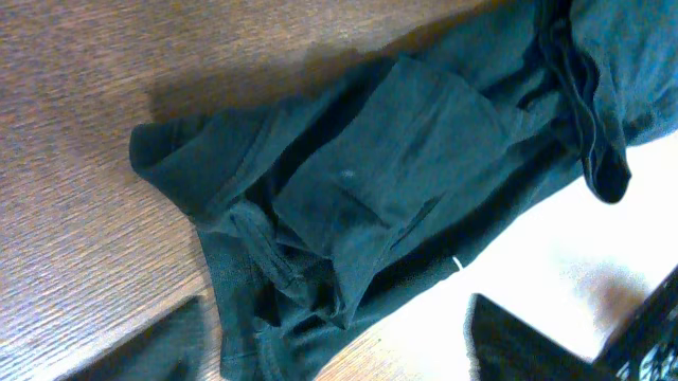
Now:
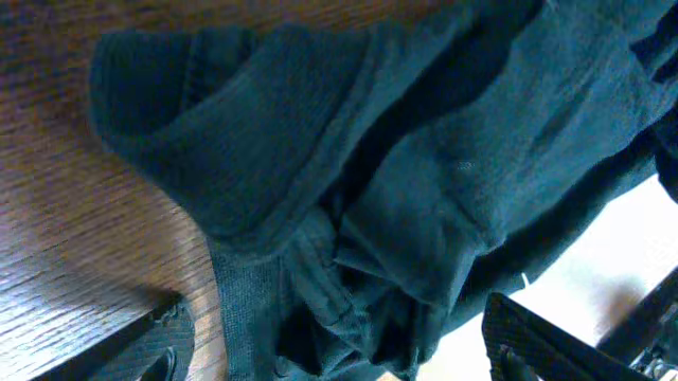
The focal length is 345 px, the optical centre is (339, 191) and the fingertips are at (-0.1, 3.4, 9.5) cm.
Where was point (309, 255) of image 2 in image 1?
[259, 238]
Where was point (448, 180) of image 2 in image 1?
[341, 184]
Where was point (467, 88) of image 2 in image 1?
[339, 127]
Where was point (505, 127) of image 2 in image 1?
[369, 147]
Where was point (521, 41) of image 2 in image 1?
[374, 96]
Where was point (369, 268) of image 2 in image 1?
[298, 245]
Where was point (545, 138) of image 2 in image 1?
[412, 150]
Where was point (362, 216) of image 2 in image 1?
[282, 210]
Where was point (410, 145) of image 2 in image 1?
[310, 165]
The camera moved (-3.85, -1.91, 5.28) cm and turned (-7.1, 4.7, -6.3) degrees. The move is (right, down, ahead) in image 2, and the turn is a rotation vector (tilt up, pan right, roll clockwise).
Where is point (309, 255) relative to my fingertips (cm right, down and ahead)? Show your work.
Match in image 1: (259, 238)
Lens distortion: small
Corrected for the turn = (259, 238) rotated by (7.1, -4.7, 6.3) degrees = (227, 185)
Shift in x = 227 - 309 = -82 px
Pixels from centre = 227 - 339 = -112 px
Depth = (focal length × move right - pixels from centre × move ahead) / shift = (345 × (-3.85) - (-112) × 5.28) / (-82) = (-1328.25 - (-591.36)) / (-82) = -736.89 / (-82) = 9.0 cm
Right of the camera = (x - centre x) × depth / focal length = (309 - 339) × 9.0 / 345 = -0.8 cm
Down from the camera = (y - centre y) × depth / focal length = (255 - 191) × 9.0 / 345 = 1.7 cm
Offset = (right, down, depth) - fingertips = (-0.8, 1.7, 9.0) - (-0.1, 3.4, 9.5) = (-0.7, -1.7, -0.5) cm
If I closed now, would that point be between the fingertips? maybe
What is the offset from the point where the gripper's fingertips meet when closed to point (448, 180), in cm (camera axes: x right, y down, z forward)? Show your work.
Match in image 1: (341, 184)
Lens distortion: small
Corrected for the turn = (341, 184) rotated by (7.1, -4.7, 6.3) degrees = (316, 140)
Shift in x = 316 - 448 = -132 px
Pixels from centre = 316 - 339 = -23 px
Depth = (focal length × move right - pixels from centre × move ahead) / shift = (345 × (-3.85) - (-23) × 5.28) / (-132) = (-1328.25 - (-121.44)) / (-132) = -1206.81 / (-132) = 9.1 cm
Right of the camera = (x - centre x) × depth / focal length = (448 - 339) × 9.1 / 345 = 2.9 cm
Down from the camera = (y - centre y) × depth / focal length = (180 - 191) × 9.1 / 345 = -0.3 cm
Offset = (right, down, depth) - fingertips = (2.9, -0.3, 9.1) - (-0.1, 3.4, 9.5) = (3.0, -3.7, -0.4) cm
If I closed now, would that point be between the fingertips? no
